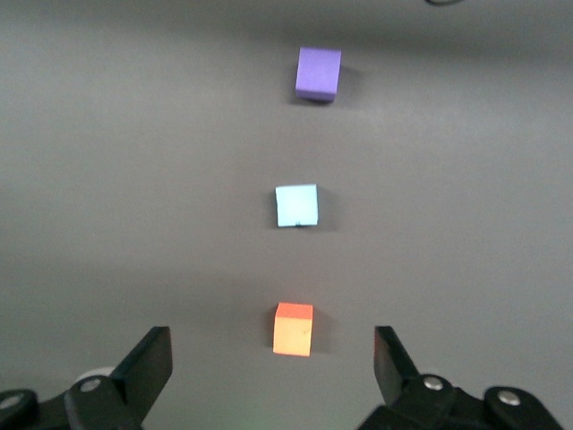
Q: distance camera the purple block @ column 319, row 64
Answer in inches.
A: 19.9 in
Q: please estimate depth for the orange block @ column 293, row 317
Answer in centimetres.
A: 55.6 cm
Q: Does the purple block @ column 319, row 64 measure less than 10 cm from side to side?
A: yes
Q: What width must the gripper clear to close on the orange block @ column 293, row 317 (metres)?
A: 0.059 m
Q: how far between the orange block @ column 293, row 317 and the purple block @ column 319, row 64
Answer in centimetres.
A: 38.9 cm
